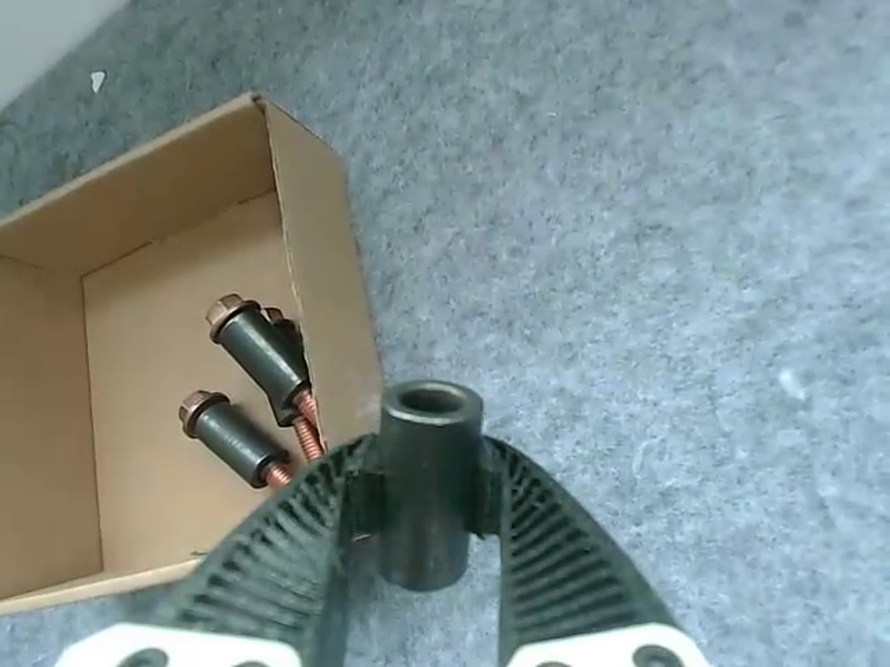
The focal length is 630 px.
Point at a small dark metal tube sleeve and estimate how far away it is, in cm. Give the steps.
Position in the image: (217, 423)
Edge pixels: (220, 457), (251, 422)
Span in the image = sqrt((251 - 220)^2 + (457 - 422)^2) = 47 px
Real span: about 1.7 cm
Depth = focal length * real span / span in the image = 630 * 1.7 / 47 = 22.8 cm
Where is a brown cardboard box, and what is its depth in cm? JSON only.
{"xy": [230, 204], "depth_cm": 27.0}
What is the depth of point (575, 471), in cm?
20.2
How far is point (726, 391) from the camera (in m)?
0.189
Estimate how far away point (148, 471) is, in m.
0.270
